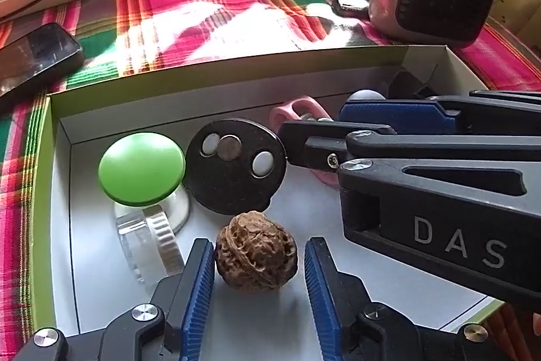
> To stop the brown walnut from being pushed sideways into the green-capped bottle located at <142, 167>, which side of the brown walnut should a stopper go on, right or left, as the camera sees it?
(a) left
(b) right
a
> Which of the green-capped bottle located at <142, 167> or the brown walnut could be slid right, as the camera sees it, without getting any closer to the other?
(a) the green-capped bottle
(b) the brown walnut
b
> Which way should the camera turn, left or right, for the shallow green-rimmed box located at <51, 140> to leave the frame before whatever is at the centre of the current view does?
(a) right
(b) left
a
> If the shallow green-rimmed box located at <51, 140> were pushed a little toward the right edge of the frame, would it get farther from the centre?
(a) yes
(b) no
b
